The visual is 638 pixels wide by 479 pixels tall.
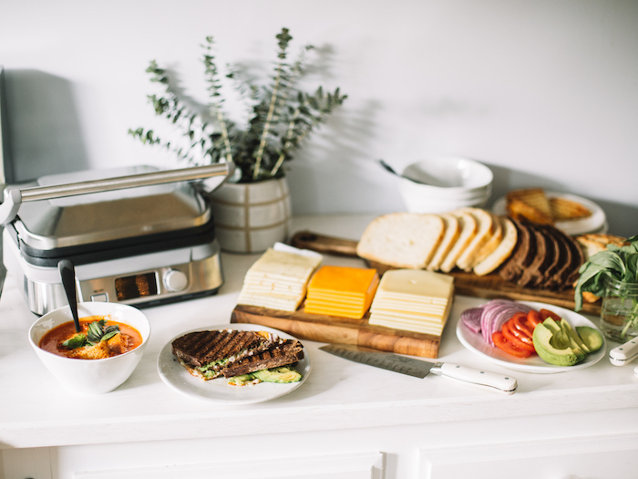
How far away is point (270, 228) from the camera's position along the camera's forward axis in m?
1.46

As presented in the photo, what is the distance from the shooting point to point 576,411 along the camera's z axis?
37.8 inches

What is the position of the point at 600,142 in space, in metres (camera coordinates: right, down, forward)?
(0.90, -0.31, 1.67)

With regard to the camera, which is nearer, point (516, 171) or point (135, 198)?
point (135, 198)

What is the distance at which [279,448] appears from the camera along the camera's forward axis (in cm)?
93

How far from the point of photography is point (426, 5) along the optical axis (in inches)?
59.6

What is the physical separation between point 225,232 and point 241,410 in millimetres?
664

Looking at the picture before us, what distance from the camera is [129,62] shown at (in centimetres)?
148

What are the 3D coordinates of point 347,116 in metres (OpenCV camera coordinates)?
(0.09, -0.38, 1.62)

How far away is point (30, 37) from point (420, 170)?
1153 millimetres

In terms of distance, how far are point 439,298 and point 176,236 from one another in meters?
0.59

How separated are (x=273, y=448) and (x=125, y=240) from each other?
21.0 inches

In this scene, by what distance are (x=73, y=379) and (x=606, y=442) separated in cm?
97

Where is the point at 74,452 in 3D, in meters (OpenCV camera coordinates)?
(-0.42, 0.36, 0.90)

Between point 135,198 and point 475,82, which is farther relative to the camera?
point 475,82

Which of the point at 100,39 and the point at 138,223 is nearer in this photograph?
the point at 138,223

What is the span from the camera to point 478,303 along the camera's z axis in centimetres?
127

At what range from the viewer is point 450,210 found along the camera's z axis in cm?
145

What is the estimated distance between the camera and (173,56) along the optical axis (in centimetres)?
149

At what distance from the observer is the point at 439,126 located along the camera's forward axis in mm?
1654

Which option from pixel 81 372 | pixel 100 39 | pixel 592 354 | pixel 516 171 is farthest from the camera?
pixel 516 171

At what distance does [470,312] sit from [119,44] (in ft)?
3.83

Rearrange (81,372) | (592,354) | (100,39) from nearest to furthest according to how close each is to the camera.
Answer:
(81,372)
(592,354)
(100,39)
